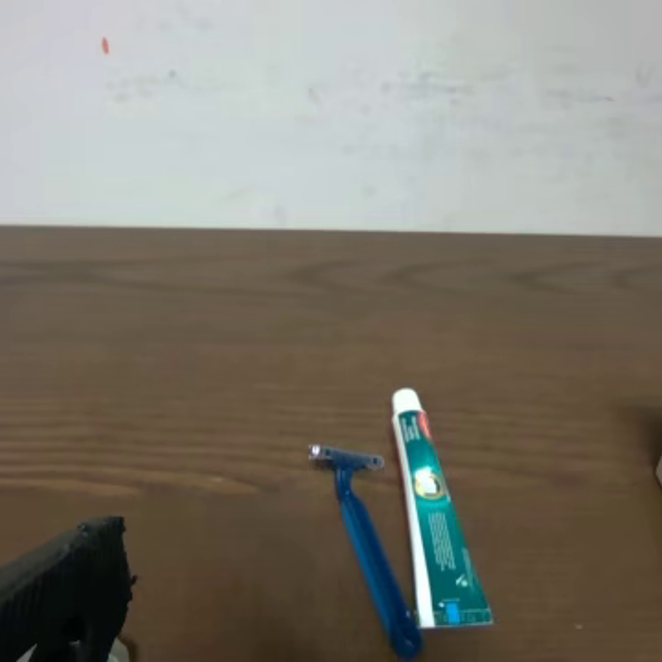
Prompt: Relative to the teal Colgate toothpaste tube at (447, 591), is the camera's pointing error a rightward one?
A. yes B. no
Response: B

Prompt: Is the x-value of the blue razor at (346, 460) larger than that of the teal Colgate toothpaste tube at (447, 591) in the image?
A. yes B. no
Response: B

